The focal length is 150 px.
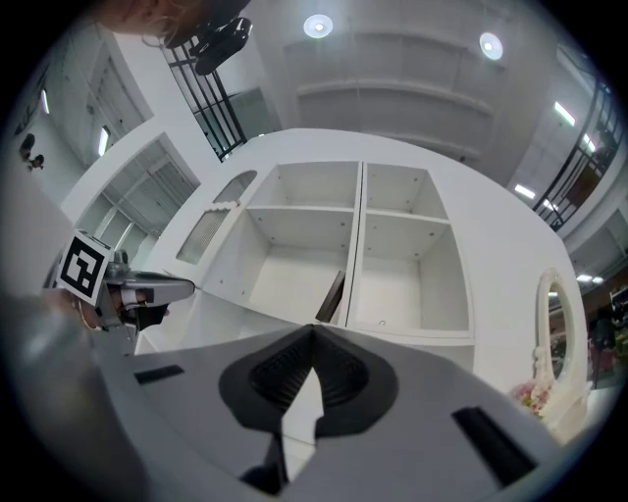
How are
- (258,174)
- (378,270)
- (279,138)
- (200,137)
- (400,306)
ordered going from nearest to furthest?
1. (400,306)
2. (378,270)
3. (258,174)
4. (200,137)
5. (279,138)

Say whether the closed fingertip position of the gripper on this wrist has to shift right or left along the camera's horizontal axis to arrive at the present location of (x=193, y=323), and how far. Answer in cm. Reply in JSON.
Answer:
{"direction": "left", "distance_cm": 34.1}

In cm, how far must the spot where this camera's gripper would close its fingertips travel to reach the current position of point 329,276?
48.0

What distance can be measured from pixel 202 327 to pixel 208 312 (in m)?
0.053

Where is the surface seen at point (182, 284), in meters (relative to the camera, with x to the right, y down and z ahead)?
(-0.197, 0.051, 0.172)

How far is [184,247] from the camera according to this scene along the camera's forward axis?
46.3 cm

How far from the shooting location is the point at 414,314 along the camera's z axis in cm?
44.2

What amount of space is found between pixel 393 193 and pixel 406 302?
48.5 cm

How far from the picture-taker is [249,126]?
2.602 metres

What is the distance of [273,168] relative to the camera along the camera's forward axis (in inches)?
24.76

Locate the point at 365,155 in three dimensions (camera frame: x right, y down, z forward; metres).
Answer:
(0.421, -0.797, 1.079)

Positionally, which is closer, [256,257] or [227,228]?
[227,228]

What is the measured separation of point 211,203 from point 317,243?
0.518 meters

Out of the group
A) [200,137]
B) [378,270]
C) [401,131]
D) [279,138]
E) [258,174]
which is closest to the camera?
[378,270]

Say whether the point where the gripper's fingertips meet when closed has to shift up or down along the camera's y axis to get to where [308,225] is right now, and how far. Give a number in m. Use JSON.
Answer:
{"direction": "up", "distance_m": 0.143}

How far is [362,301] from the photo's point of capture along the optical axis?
19.77 inches

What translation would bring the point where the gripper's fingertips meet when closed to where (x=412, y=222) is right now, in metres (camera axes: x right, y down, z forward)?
(0.287, -0.135, 0.270)

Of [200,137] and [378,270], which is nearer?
[378,270]

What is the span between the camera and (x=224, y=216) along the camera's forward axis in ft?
1.655

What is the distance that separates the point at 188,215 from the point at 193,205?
0.150 meters

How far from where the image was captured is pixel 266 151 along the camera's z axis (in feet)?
5.051

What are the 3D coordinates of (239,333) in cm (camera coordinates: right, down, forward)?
(-29.8, 33.1, 50.4)

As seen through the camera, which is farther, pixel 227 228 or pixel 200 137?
pixel 200 137

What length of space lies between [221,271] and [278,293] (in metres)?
0.238

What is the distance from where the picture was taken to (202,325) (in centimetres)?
35.7

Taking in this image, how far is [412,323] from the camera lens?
429 mm

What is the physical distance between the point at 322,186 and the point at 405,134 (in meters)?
3.603
